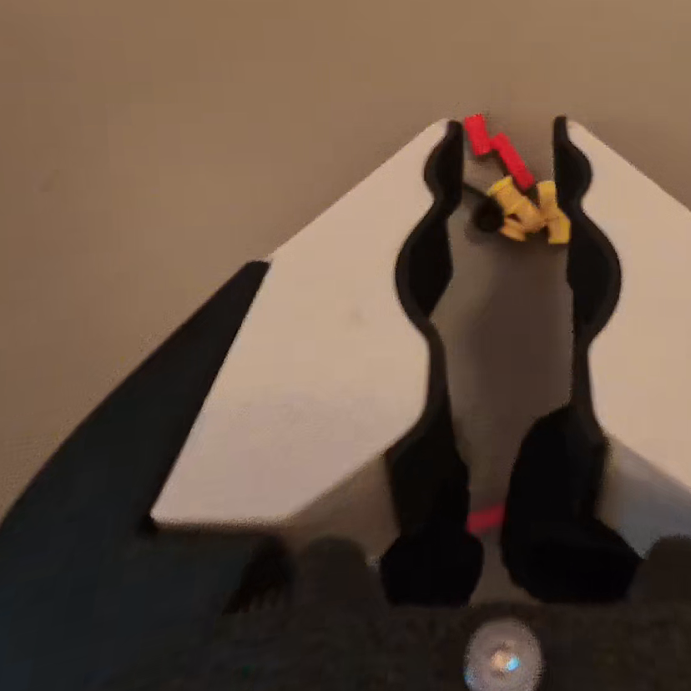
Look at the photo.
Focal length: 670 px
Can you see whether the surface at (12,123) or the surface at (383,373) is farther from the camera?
surface at (12,123)
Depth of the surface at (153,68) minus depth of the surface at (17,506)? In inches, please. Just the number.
3.6
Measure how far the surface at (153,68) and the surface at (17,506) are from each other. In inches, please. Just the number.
4.9
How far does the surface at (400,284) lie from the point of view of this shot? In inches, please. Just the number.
3.6
